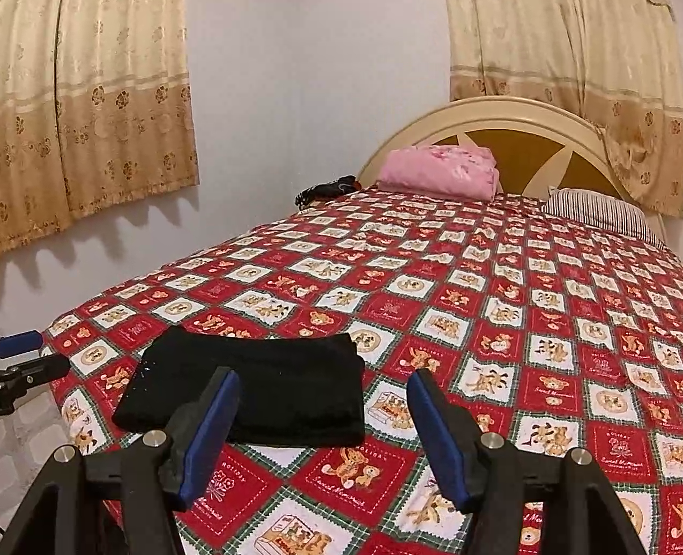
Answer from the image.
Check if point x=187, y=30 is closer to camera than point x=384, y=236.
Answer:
nope
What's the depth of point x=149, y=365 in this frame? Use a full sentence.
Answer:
The depth of point x=149, y=365 is 1.2 ft.
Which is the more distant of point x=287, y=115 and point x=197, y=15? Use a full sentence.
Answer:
Of point x=287, y=115 and point x=197, y=15, the one farther from the camera is point x=287, y=115.
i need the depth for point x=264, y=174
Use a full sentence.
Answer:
Point x=264, y=174 sits 6.6 ft from the camera.
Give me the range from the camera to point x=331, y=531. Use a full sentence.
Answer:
The depth of point x=331, y=531 is 0.7 ft.
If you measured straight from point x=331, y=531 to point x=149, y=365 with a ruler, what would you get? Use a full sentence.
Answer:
The 3D distance between point x=331, y=531 and point x=149, y=365 comes to 1.0 ft.
